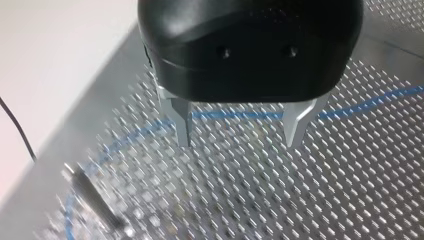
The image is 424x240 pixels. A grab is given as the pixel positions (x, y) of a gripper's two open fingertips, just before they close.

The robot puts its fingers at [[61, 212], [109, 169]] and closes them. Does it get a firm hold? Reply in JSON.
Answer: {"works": true}

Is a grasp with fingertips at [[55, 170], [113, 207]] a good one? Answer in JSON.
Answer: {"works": true}

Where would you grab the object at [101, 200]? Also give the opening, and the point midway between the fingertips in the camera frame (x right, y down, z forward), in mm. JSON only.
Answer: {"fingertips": [[66, 205], [107, 178]], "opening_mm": 34, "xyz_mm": [-99, 48, 235]}

